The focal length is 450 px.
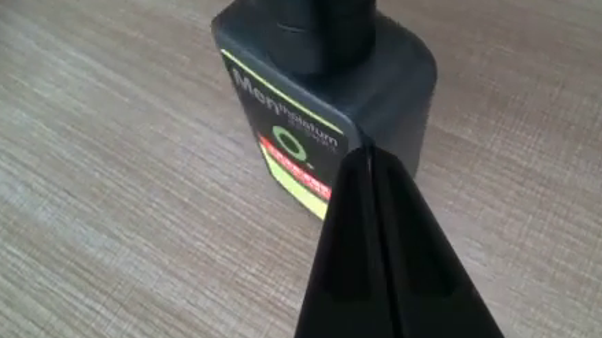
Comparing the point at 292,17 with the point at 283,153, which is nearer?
the point at 292,17

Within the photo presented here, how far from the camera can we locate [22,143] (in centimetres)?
25.7

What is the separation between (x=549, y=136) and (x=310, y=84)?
0.493 feet

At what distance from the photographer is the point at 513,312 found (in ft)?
0.599

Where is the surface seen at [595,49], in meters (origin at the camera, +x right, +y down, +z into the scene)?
(0.164, -0.067, 0.238)

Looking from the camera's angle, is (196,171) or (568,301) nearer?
(568,301)

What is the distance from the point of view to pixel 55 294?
0.215m

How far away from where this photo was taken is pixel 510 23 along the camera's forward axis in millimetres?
253

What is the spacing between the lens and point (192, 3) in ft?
0.943

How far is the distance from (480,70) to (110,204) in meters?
0.208

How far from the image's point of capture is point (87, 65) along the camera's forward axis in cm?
27.6

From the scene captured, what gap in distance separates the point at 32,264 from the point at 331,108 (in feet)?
0.598

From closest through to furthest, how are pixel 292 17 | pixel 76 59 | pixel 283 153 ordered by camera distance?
pixel 292 17, pixel 283 153, pixel 76 59

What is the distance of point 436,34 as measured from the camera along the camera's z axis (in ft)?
0.836

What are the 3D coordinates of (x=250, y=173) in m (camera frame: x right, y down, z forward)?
(-0.025, 0.002, 0.229)

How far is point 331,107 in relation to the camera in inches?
4.97

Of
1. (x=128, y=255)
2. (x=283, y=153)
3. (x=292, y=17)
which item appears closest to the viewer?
(x=292, y=17)

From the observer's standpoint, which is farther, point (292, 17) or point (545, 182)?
point (545, 182)

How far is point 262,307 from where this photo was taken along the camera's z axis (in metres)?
0.198

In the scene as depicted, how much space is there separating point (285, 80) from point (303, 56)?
10 millimetres

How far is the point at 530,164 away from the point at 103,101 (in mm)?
232

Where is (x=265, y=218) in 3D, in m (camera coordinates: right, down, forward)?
(-0.017, 0.024, 0.217)

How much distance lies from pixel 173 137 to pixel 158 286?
8.0cm
